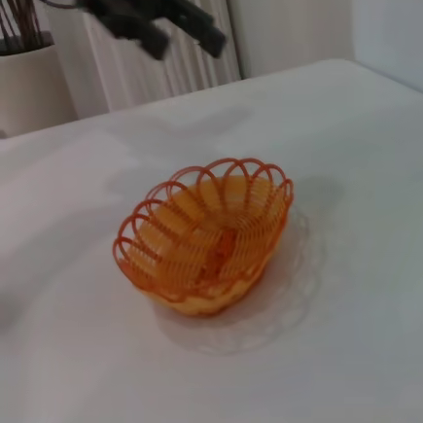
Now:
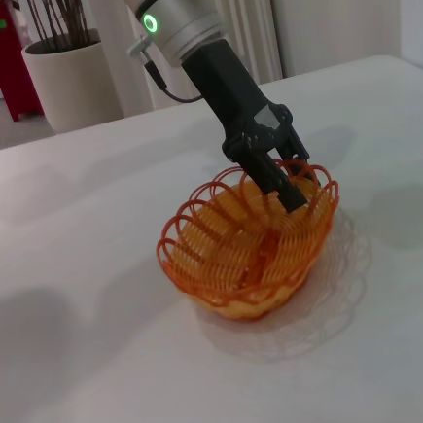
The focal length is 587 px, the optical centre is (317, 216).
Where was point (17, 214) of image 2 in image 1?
out of view
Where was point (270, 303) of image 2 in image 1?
[228, 298]
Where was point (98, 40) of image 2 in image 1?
[52, 42]
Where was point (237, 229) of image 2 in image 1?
[194, 227]
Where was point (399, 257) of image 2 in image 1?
[352, 252]
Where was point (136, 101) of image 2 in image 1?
[91, 104]
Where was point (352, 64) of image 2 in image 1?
[308, 67]
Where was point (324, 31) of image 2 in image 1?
[281, 35]
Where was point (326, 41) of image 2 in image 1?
[283, 44]
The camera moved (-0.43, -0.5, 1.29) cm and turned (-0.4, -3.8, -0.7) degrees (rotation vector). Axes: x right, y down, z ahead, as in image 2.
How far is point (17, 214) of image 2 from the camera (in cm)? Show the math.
Match in image 1: out of view, so can't triangulate
Depth ≈ 58.2 cm
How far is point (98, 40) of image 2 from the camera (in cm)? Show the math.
Match in image 1: (52, 42)
Lens distortion: small
Corrected for the turn = (52, 42) rotated by (0.4, 3.8, 0.7) degrees = (99, 39)
Disparity in x = 99 − 98 = 1 px, too small to triangulate
Depth ≈ 197.7 cm
